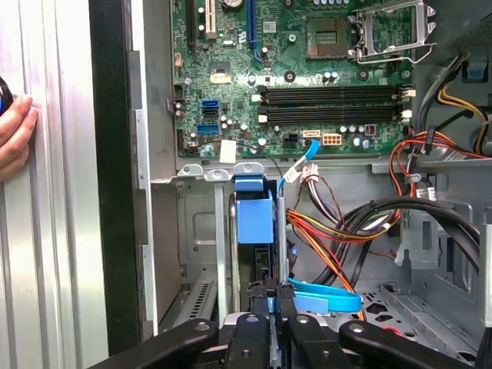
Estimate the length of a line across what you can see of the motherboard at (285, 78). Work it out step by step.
Real size ≈ 24.4 cm
Endpoints: (174, 78), (411, 78)
Size in pixels = 411 - 174 = 237 px
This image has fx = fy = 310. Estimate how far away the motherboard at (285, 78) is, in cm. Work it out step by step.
Distance from the camera = focal length · real size / size in pixels = 310 · 24.4 / 237 = 31.9 cm
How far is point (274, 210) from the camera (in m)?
0.190
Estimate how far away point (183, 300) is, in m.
0.297
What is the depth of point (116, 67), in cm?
16.1
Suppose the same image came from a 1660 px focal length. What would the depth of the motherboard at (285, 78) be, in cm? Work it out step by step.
Distance from the camera = focal length · real size / size in pixels = 1660 · 24.4 / 237 = 170.9 cm
